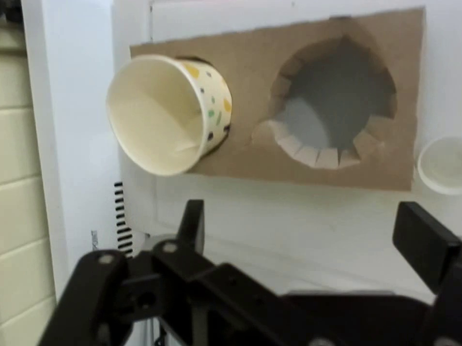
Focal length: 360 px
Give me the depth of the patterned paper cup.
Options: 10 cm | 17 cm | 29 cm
29 cm
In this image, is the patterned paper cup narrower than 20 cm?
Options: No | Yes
Yes
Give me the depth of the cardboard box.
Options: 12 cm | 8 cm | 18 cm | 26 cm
26 cm
